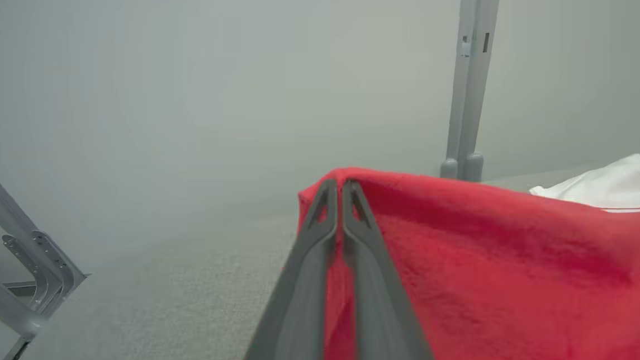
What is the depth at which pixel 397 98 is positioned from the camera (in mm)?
539

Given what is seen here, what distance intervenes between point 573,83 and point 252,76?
0.679 metres

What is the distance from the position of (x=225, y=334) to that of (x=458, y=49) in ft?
1.894

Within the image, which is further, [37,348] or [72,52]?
[72,52]

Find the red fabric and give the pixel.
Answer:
(504, 271)

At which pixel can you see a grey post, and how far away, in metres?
[467,81], 0.535 metres

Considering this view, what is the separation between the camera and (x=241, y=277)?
26.9 cm

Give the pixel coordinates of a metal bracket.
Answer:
[35, 265]

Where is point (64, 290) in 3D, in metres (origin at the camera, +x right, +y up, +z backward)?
(-0.646, -0.281, -0.684)

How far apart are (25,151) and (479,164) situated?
0.979 meters

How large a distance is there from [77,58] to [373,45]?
20.28 inches

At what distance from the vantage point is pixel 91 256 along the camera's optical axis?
0.693m

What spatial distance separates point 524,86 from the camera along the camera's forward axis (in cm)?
55.0

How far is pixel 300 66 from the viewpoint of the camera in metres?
0.496

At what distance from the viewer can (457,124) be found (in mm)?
580

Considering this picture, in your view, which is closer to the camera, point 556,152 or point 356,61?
point 356,61

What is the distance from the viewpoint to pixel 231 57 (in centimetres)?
48.1

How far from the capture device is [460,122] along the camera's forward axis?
578mm

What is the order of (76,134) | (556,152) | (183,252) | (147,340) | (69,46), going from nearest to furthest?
(147,340), (183,252), (69,46), (76,134), (556,152)

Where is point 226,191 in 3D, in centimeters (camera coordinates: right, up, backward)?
(-20.9, -2.5, -61.8)
